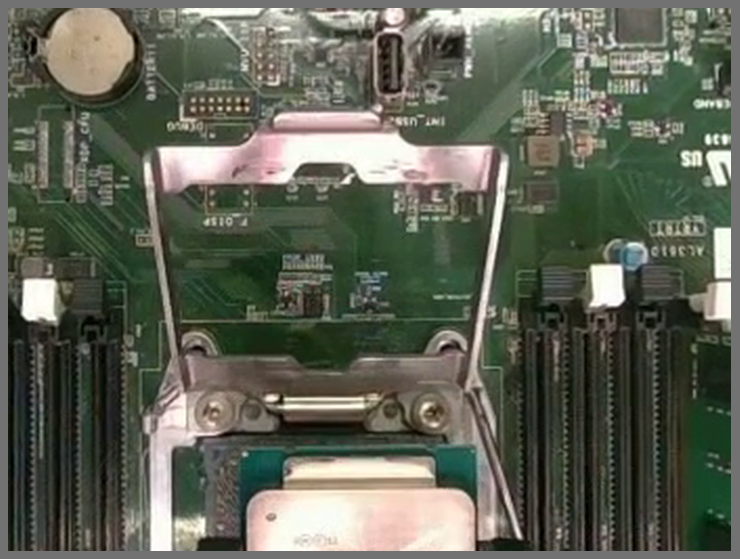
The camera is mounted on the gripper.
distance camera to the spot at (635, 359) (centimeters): 18.5
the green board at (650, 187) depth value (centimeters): 19.0
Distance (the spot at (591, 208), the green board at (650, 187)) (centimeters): 1.4
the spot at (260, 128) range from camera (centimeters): 17.6
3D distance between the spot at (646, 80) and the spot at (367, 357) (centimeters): 8.8
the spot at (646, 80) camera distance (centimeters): 19.0
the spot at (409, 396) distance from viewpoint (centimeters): 18.0
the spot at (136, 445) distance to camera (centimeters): 18.0
